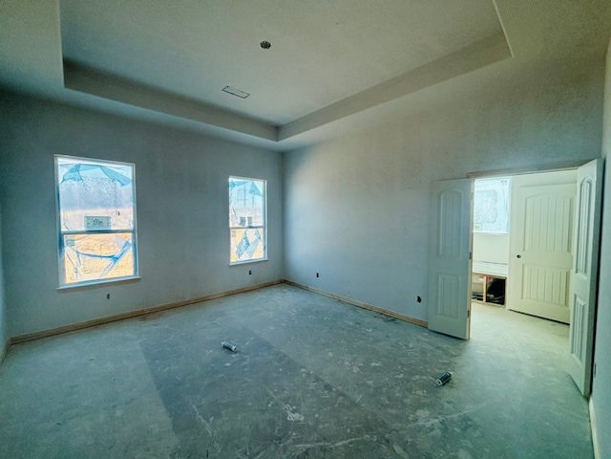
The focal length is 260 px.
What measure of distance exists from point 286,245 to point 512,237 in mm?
4306

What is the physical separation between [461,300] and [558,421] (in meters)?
1.46

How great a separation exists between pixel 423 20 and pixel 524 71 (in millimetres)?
1253

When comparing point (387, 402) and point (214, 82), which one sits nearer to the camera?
point (387, 402)

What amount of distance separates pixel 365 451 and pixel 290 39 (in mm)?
3535

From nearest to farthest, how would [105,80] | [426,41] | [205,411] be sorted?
[205,411] < [426,41] < [105,80]

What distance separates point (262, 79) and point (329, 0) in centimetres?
148

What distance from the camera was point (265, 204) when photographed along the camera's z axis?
5953 millimetres

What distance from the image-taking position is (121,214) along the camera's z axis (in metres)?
4.07

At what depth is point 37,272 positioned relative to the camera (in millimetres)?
3406

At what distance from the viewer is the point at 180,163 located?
4.60 metres

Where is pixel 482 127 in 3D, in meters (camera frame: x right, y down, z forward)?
(2.18, -1.25, 3.21)

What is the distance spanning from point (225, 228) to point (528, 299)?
5.39m

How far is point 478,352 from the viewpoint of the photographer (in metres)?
3.04

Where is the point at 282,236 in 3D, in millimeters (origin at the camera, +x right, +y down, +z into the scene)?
(-563, 172, 6266)

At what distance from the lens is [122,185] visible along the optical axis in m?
4.08

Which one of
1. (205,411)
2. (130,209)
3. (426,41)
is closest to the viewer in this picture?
(205,411)

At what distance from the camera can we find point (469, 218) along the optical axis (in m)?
3.29

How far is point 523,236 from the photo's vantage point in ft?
13.7

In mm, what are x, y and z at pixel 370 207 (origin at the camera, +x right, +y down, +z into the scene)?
(1114, -382, 4438)

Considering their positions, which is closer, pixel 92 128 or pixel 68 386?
pixel 68 386

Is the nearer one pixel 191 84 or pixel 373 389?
pixel 373 389

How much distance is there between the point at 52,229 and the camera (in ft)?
11.5
